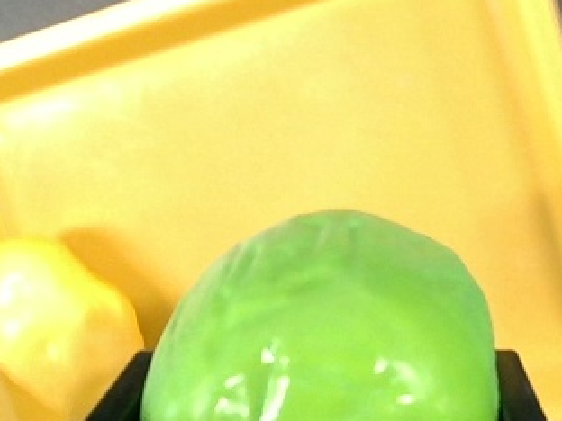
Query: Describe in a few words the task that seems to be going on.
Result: picking up or placing a green object
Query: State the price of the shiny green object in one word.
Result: Unknown
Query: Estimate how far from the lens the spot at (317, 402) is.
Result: Estimated at 4.7 in.
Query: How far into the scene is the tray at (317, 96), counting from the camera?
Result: That's 13.7 in.
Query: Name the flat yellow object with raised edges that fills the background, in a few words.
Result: a yellow tray
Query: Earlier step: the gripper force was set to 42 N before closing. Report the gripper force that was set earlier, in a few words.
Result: 42 N
